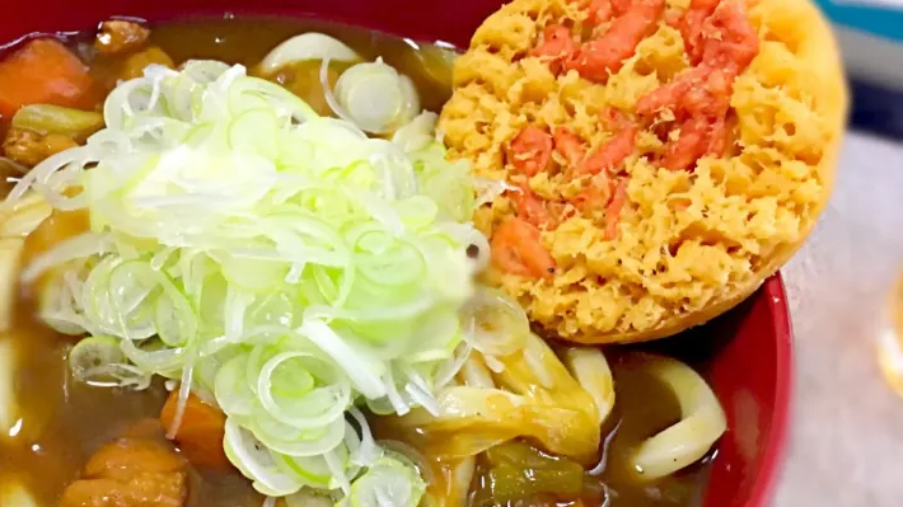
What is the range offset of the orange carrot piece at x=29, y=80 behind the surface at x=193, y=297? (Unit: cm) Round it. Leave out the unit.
5

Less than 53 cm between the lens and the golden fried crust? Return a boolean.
true

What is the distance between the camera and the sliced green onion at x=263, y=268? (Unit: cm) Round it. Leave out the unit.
29

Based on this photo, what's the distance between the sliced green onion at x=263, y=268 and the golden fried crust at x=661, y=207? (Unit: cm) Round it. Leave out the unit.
7

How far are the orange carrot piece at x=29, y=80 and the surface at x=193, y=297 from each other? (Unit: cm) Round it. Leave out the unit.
8

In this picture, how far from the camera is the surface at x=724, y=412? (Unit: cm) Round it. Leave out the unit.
30

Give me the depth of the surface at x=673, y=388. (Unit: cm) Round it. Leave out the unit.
31

